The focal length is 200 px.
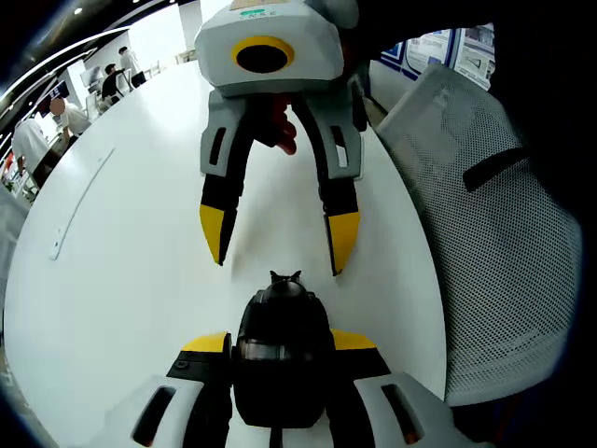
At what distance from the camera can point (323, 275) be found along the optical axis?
0.571ft

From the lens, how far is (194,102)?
15.49 inches

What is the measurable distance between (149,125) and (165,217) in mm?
354

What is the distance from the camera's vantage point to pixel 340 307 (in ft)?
0.524

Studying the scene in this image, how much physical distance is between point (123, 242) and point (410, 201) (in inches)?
14.78

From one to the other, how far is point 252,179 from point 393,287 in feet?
0.650

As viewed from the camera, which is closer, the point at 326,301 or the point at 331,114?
the point at 331,114

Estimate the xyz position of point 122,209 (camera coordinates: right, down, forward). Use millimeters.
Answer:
(-242, -40, 213)

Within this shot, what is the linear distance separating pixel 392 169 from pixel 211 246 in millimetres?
260

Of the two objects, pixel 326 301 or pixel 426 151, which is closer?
pixel 326 301

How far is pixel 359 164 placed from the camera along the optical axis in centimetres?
11.6

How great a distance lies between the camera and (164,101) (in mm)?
441

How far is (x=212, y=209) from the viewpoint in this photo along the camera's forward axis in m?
0.140

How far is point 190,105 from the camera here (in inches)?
15.11

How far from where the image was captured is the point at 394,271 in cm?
17.6

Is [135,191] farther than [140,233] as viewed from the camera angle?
Yes

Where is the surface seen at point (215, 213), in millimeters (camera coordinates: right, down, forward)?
(-55, -17, 140)
